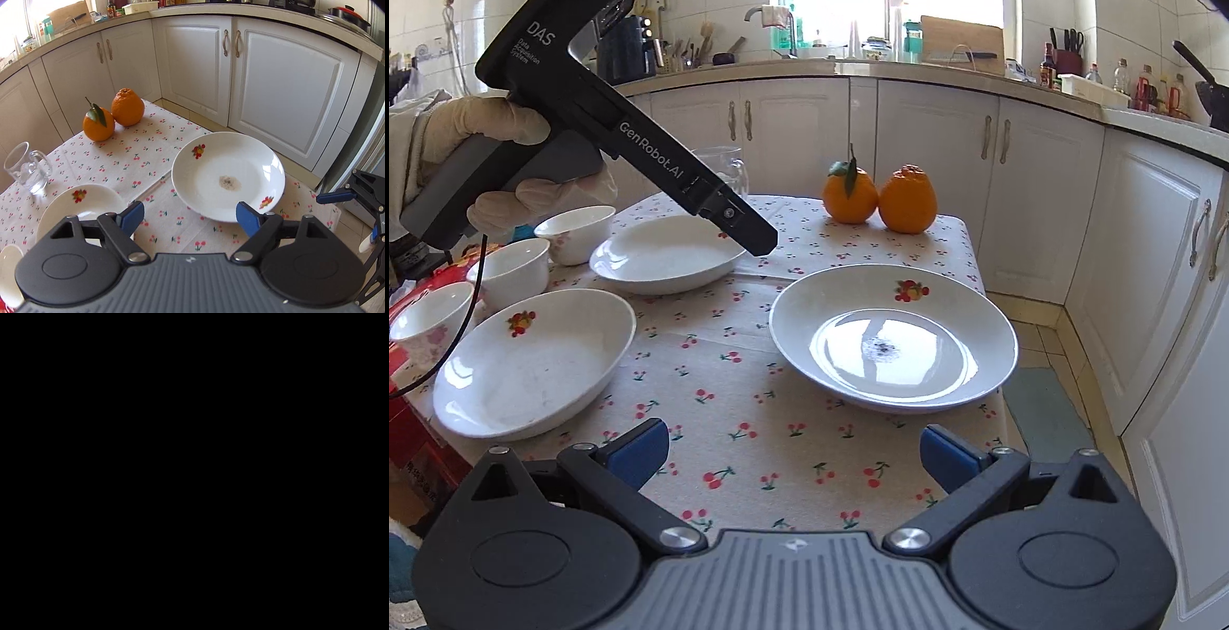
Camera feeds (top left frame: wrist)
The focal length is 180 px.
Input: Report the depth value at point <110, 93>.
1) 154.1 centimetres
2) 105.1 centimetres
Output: 2
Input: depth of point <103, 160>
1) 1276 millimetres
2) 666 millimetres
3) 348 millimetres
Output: 3
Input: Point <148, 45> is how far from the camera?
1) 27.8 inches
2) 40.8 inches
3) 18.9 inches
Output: 2
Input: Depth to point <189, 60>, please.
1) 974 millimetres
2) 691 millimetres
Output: 1
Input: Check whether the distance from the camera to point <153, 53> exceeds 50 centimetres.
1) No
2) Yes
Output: 2
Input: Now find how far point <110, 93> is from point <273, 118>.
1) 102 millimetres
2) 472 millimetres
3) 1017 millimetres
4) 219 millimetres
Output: 3
